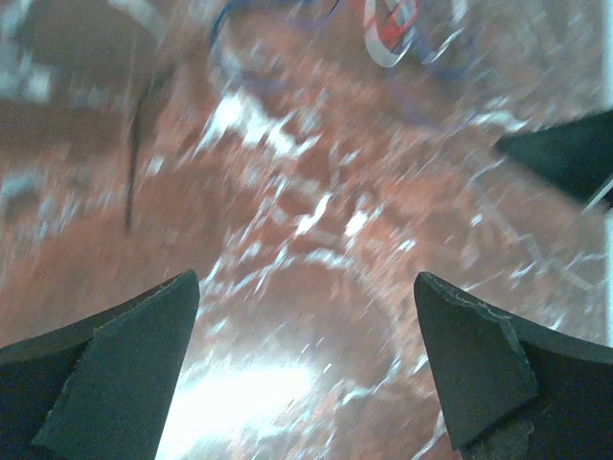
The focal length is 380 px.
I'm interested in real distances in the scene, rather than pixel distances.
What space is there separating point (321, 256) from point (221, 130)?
12.3 cm

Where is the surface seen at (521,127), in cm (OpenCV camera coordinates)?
(26.4, -12.8, 45.9)

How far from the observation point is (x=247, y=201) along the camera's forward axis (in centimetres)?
26.9

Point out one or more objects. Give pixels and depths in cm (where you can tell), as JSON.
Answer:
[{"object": "wires", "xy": [383, 29]}, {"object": "thin dark strip", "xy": [134, 144], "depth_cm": 22.8}]

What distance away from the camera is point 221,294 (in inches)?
10.27

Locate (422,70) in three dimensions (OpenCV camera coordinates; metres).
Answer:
(0.112, -0.156, 0.362)

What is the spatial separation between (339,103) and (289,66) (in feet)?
0.169

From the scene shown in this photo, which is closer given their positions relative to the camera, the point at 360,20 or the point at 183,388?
the point at 183,388

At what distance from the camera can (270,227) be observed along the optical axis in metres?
0.279

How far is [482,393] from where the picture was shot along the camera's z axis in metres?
0.091

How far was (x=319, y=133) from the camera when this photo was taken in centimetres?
30.0

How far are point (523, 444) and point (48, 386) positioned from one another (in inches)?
3.54

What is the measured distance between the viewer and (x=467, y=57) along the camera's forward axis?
1.312ft

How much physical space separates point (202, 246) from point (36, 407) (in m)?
0.195

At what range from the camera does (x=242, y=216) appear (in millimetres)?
268

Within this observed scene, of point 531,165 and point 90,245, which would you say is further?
point 531,165

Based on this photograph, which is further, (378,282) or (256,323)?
(378,282)

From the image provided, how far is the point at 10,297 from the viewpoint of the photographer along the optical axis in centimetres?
19.8
